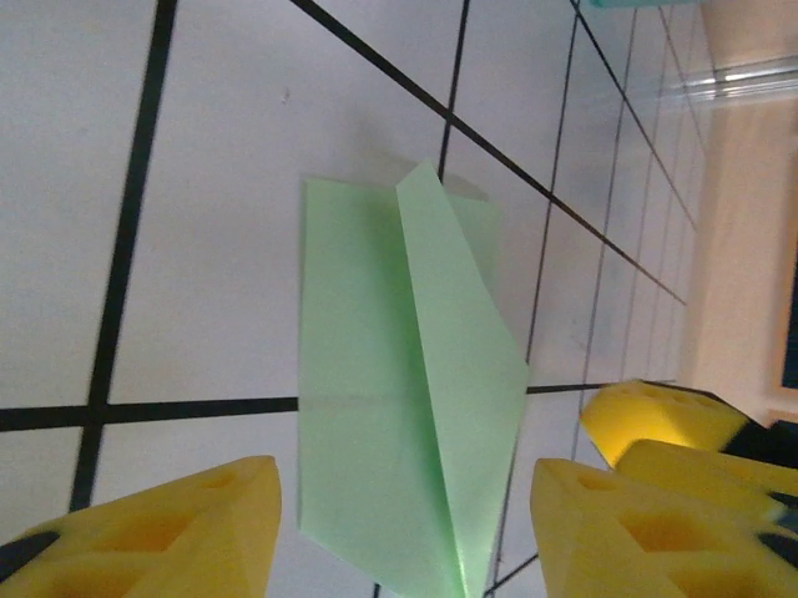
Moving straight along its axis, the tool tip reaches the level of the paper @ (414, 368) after 0.076 metres.
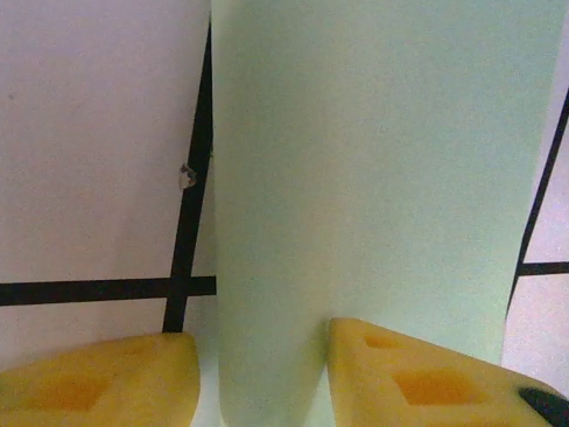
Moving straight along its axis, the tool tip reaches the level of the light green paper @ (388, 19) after 0.014 metres.
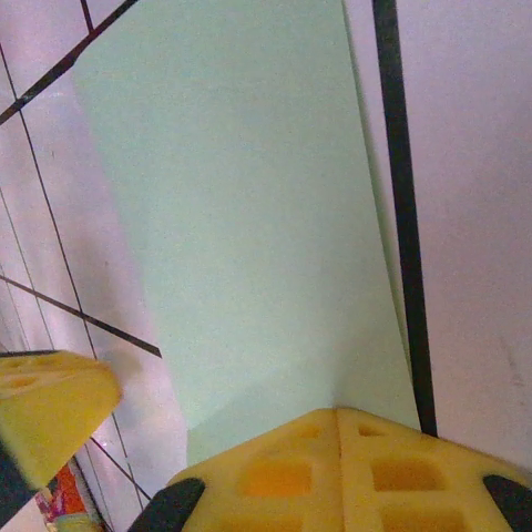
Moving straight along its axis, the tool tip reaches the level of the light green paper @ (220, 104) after 0.023 metres.
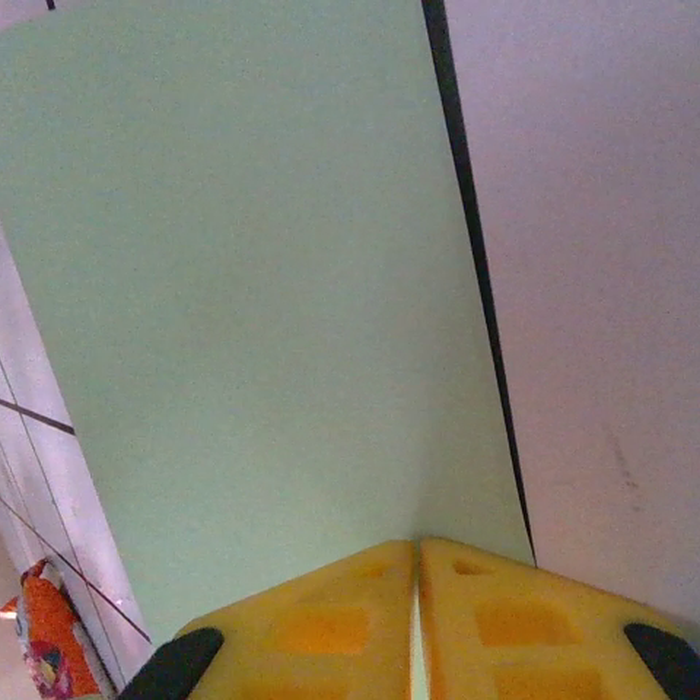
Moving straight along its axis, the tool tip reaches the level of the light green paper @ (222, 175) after 0.031 metres.
